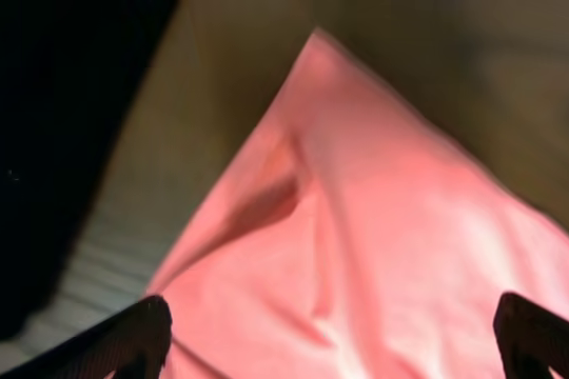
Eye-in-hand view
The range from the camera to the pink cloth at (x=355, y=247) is 20 centimetres.
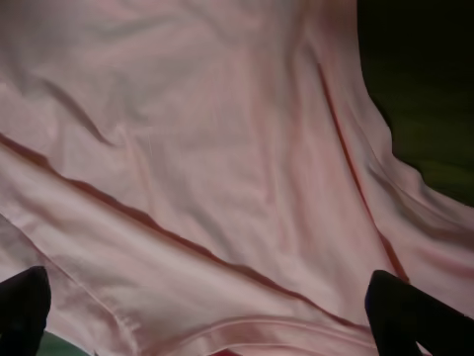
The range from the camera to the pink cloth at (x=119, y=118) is 26 centimetres.
